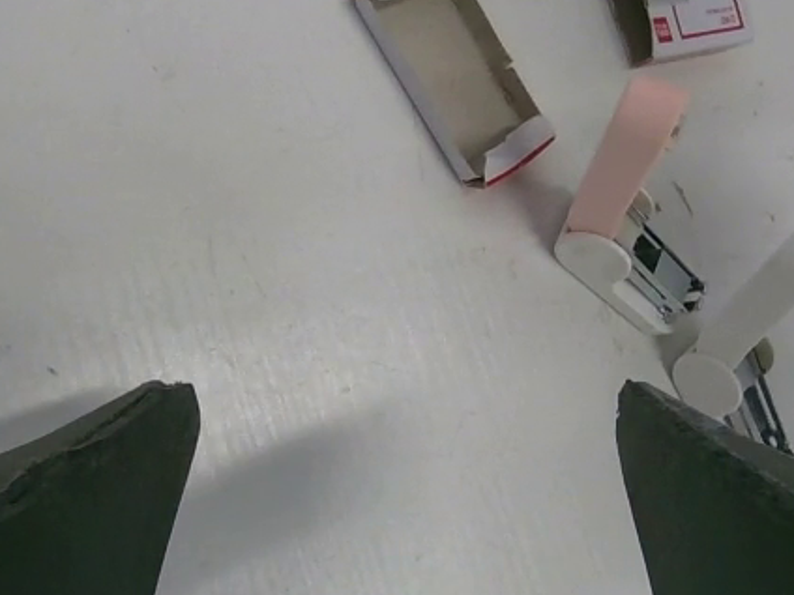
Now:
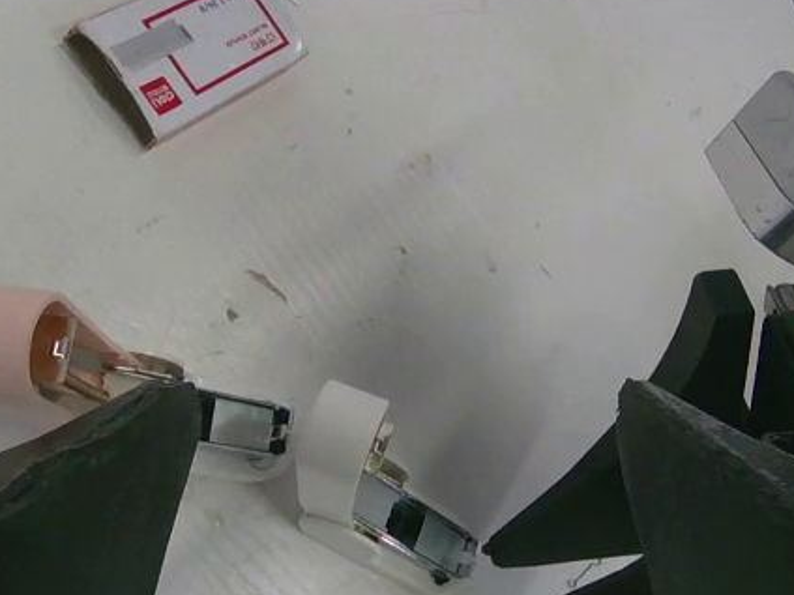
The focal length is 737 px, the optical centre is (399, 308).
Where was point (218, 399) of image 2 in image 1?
[661, 250]
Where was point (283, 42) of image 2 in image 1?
[740, 25]
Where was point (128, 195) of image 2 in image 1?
[615, 94]
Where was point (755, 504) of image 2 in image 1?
on the gripper
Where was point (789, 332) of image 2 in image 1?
moved
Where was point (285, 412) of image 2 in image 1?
[699, 284]
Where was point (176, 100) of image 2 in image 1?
[670, 37]
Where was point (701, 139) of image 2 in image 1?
out of view
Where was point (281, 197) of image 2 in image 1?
[703, 140]
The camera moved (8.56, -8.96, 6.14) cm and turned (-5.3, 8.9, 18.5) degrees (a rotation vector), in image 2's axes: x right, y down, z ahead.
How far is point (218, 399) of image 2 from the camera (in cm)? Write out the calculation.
In image 1: (661, 250)
Lens distortion: small
With the camera's turn undone = (661, 250) rotated by (5.3, -8.9, -18.5) degrees = (501, 125)
Parallax in x = 501 - 218 = 283 px
Pixels from centre = 501 - 399 = 102 px
Depth = (focal length × move right - pixels from centre × move ahead) / parallax = (737 × 8.56 - 102 × 6.14) / 283 = (6308.72 - 626.28) / 283 = 5682.44 / 283 = 20.1 cm
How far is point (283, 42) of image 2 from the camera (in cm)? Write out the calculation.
In image 1: (740, 25)
Lens distortion: small
With the camera's turn undone = (740, 25) rotated by (5.3, -8.9, -18.5) degrees = (508, -116)
Parallax in x = 508 - 283 = 225 px
Pixels from centre = 508 - 399 = 109 px
Depth = (focal length × move right - pixels from centre × move ahead) / parallax = (737 × 8.56 - 109 × 6.14) / 225 = (6308.72 - 669.26) / 225 = 5639.46 / 225 = 25.1 cm
